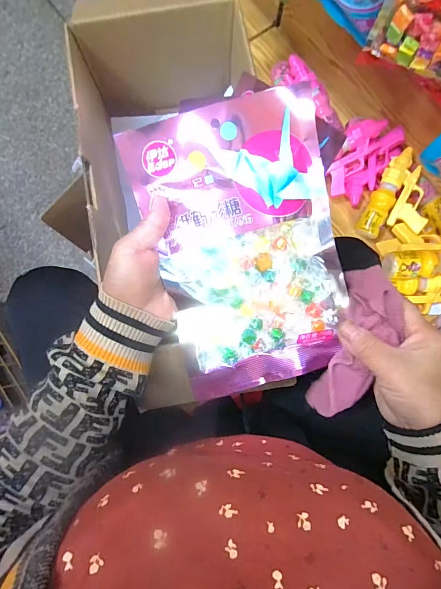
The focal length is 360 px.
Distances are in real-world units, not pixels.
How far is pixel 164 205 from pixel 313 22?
79.3 centimetres

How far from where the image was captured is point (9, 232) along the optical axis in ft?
3.04

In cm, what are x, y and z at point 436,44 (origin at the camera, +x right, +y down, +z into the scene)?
(27.7, -32.0, 46.0)

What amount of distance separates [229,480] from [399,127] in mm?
807

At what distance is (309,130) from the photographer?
11.90 inches

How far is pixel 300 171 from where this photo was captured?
30.8 cm

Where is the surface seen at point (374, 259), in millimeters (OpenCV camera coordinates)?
(341, -79, 795)

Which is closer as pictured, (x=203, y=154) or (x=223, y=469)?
(x=223, y=469)

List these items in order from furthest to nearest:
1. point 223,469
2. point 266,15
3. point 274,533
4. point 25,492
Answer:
1. point 266,15
2. point 25,492
3. point 223,469
4. point 274,533

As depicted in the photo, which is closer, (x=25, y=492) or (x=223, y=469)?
(x=223, y=469)

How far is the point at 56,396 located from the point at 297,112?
0.31m

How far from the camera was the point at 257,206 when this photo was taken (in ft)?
0.99

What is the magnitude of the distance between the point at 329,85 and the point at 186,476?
938 millimetres

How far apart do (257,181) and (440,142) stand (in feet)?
1.13

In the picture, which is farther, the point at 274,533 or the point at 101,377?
the point at 101,377

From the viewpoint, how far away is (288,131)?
30.2cm

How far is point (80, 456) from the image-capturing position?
0.971ft

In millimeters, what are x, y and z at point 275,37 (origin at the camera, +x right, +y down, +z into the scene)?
(135, -625, 874)

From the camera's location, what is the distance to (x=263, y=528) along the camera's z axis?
0.616ft

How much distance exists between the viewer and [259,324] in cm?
32.2

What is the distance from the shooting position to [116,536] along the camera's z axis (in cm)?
18.3

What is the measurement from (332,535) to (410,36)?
57.7cm

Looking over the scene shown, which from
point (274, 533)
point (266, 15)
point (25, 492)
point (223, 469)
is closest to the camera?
point (274, 533)
